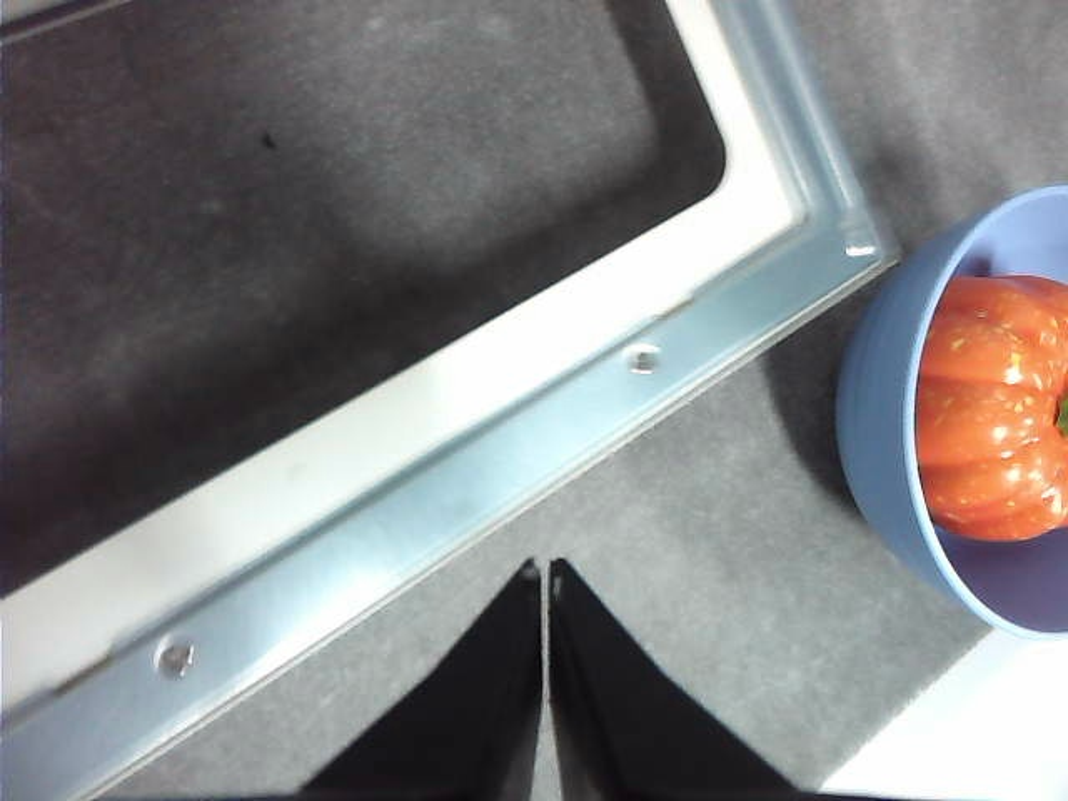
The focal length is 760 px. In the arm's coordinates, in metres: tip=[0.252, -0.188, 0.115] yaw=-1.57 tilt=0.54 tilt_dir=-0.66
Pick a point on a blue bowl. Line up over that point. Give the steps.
Blue bowl: pixel (1010, 583)
Where the gripper would land: (476, 546)
Error right in the picture ≈ 0.181 m
Error up in the picture ≈ -0.024 m
Picture right, in the arm's axes = (cos(yaw), sin(yaw)) = (cos(-1.57), sin(-1.57)) = (0.001, -1.000)
Picture up, in the arm's axes = (-sin(yaw), cos(yaw)) = (1.000, 0.001)
Move = error right * picture right + error up * picture up = 0.181 * (0.001, -1.000) + (-0.024) * (1.000, 0.001) = (-0.024, -0.181) m
New position = tip + move = (0.252, -0.188) + (-0.024, -0.181) = (0.228, -0.369) m
Distance to move = sqrt((-0.024)^2 + (-0.181)^2) = 0.183 m
Lined up before moving (within 0.02 m)? 0.183 >= 0.02, so no
